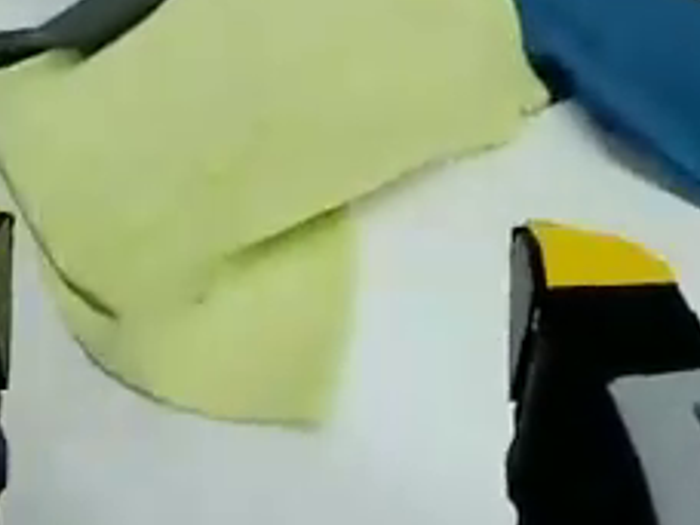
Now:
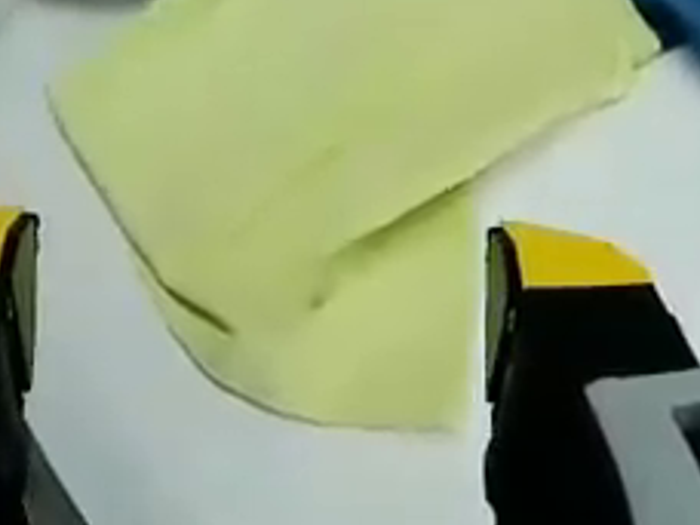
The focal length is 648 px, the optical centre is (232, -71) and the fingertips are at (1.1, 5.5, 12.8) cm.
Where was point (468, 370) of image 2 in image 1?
[338, 371]
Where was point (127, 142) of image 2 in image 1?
[44, 146]
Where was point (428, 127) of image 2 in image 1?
[319, 153]
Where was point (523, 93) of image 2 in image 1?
[411, 131]
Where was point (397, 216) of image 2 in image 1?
[283, 229]
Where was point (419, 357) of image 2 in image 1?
[291, 357]
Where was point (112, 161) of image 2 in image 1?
[26, 160]
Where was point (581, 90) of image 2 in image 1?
[467, 134]
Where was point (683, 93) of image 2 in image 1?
[563, 143]
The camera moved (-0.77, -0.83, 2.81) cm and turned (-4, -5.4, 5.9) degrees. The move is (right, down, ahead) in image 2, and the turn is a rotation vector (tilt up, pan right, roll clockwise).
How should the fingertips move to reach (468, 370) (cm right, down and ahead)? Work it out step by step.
Match in image 1: (338, 371)
Lens distortion: too large to triangulate
Estimated depth ≈ 18.0 cm
Right of the camera ≈ 8.4 cm
Down from the camera ≈ 15.7 cm
From the fingertips = (right, down, depth) − fingertips = (8.4, 15.7, 18.0) − (1.1, 5.5, 12.8) = (7.3, 10.2, 5.2) cm
Would the fingertips close on that exact spot? no
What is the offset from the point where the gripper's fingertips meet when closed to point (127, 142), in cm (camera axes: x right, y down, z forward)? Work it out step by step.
Match in image 1: (44, 146)
Lens distortion: too large to triangulate
Estimated depth ≈ 37.0 cm
Right of the camera ≈ -6.3 cm
Down from the camera ≈ 12.8 cm
From the fingertips = (right, down, depth) − fingertips = (-6.3, 12.8, 37.0) − (1.1, 5.5, 12.8) = (-7.4, 7.3, 24.2) cm
Would the fingertips close on that exact spot? no
